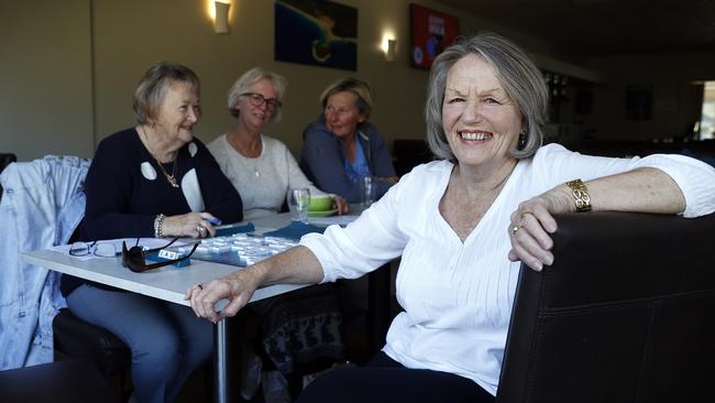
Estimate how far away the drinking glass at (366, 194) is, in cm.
289.6
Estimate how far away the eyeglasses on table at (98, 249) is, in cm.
173.9
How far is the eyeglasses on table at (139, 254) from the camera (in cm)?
153.0
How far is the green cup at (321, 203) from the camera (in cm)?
255.3
